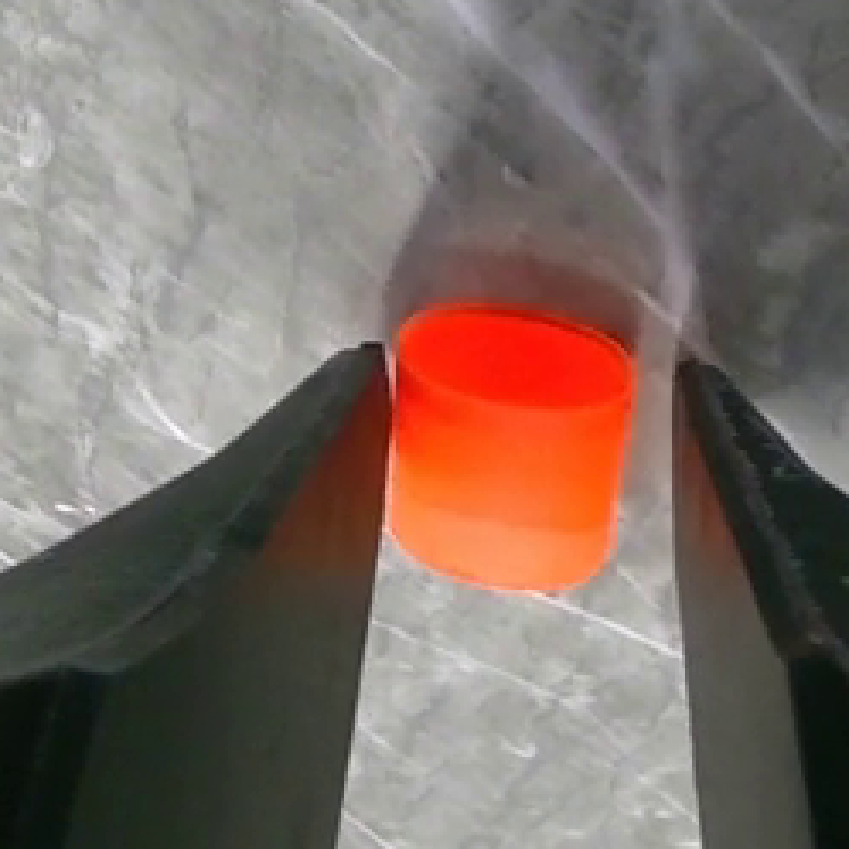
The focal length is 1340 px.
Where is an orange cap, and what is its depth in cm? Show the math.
Pixel: (509, 400)
Endpoints: (504, 588), (517, 312)
Apparent size = sqrt((517 - 504)**2 + (588 - 312)**2) = 276 px
Real size ~ 3.1 cm
Depth = focal length * real size / apparent size = 1340 * 3.1 / 276 = 15.1 cm
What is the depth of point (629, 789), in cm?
21.2
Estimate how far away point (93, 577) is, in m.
0.084
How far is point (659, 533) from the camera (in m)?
0.170
